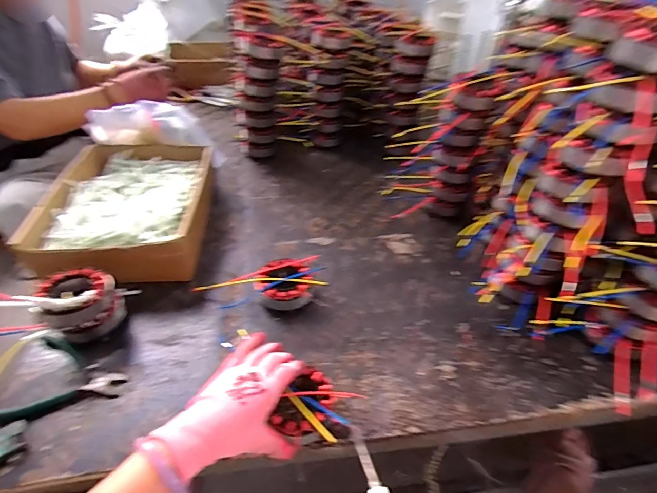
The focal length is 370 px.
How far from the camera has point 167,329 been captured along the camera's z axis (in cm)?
54.3

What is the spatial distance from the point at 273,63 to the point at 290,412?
68.7 cm

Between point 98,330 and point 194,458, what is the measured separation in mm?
275

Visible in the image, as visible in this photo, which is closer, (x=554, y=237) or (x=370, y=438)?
(x=370, y=438)

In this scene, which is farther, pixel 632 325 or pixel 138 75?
pixel 138 75

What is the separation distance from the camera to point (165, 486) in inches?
12.14

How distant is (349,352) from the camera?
0.523 metres

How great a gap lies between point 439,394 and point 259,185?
0.585 m

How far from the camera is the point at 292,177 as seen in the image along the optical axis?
854 mm

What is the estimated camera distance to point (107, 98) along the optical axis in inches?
31.24

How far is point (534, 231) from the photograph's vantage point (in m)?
0.523

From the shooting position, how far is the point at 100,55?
132.6cm

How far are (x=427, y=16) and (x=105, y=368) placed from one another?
133.8 cm

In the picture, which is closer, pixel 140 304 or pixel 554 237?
pixel 554 237

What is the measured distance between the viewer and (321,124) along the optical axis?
0.897m

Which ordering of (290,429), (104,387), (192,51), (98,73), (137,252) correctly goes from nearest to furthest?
(290,429) → (104,387) → (137,252) → (98,73) → (192,51)

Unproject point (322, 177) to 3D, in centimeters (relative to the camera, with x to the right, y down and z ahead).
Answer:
(-1.5, -16.1, 87.0)

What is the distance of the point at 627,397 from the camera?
18.10 inches

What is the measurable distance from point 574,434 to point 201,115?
1.207 meters

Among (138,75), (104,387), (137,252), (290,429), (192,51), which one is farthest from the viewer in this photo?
(192,51)

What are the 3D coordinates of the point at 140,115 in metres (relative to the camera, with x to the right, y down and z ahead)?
(-0.387, -0.269, 0.757)

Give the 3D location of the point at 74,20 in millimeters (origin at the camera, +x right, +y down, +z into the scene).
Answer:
(-1106, -982, 1597)

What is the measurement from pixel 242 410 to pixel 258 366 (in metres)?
0.058
